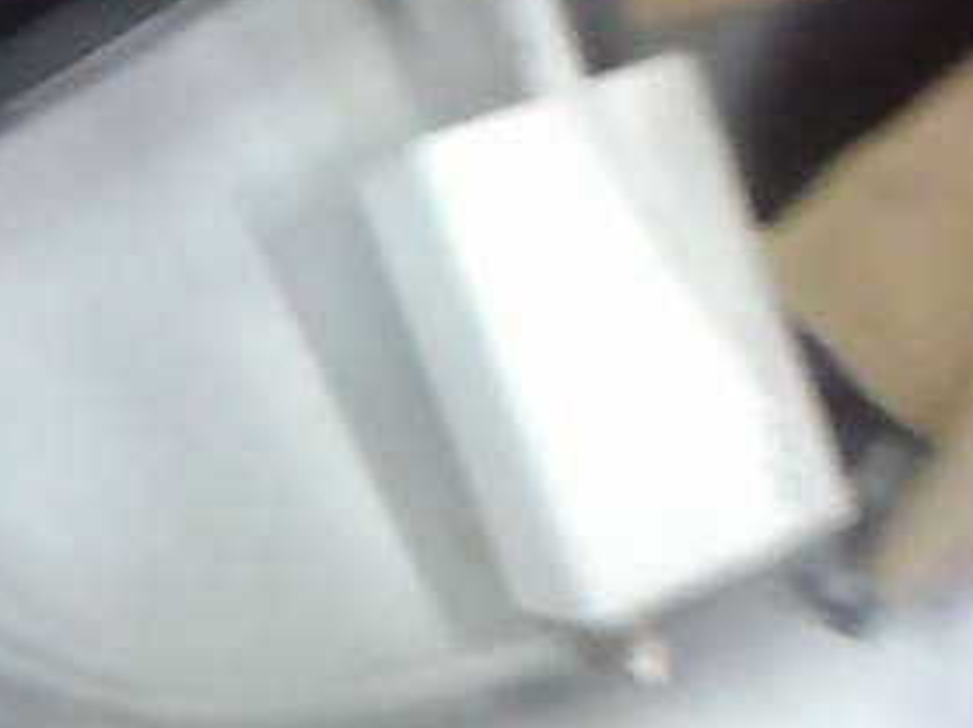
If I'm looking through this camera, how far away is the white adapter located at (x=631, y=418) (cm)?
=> Around 20.4 cm.
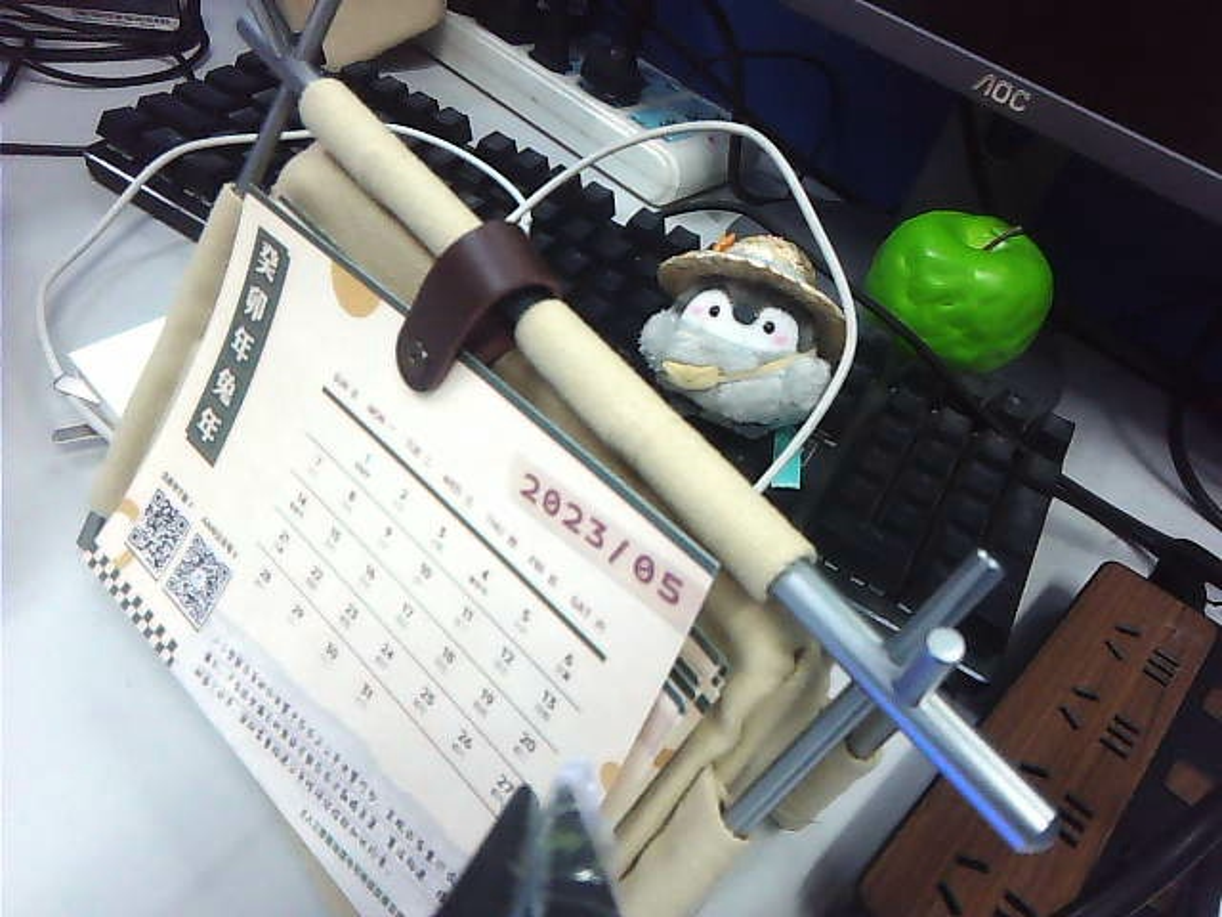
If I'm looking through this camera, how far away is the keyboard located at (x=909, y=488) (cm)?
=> Around 32.7 cm.
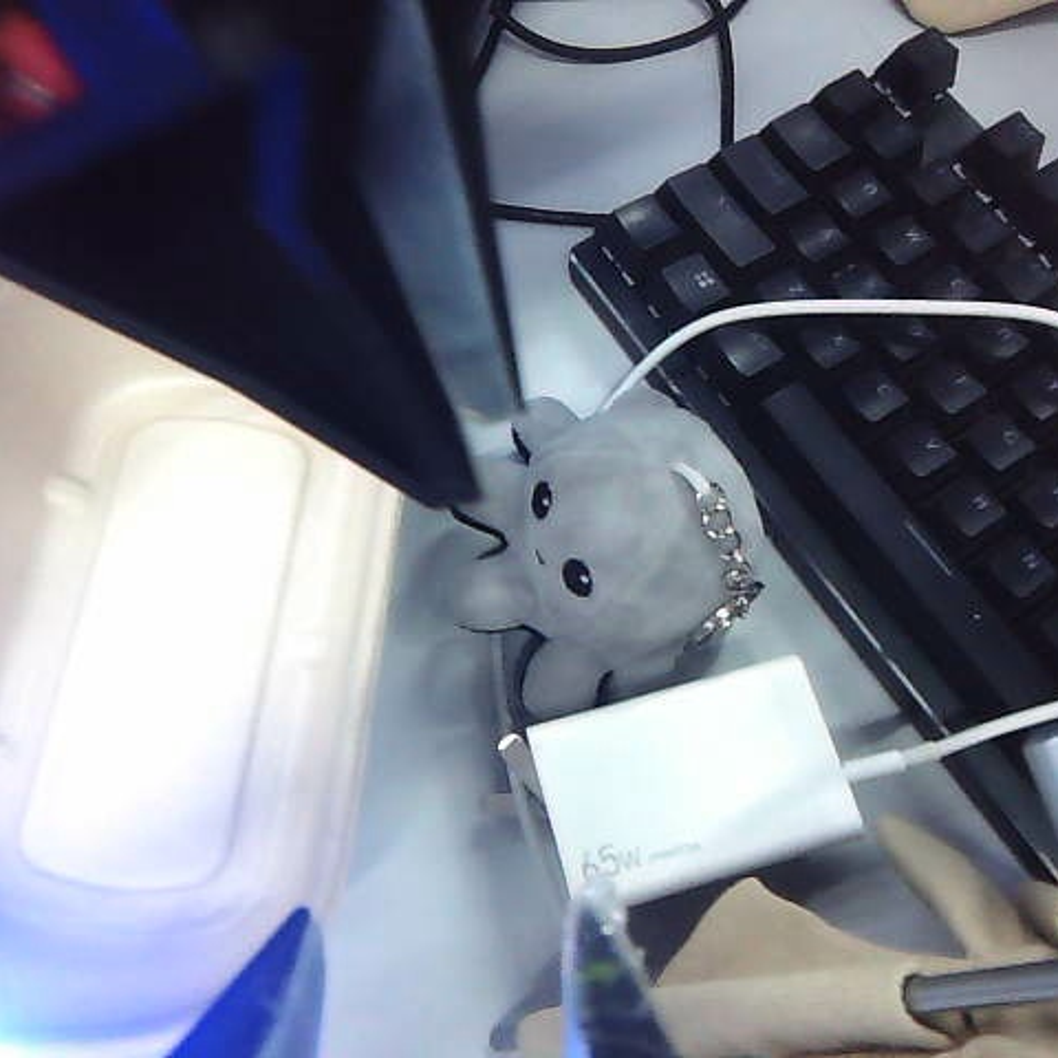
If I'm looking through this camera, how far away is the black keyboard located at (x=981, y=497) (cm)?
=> Around 25.9 cm.
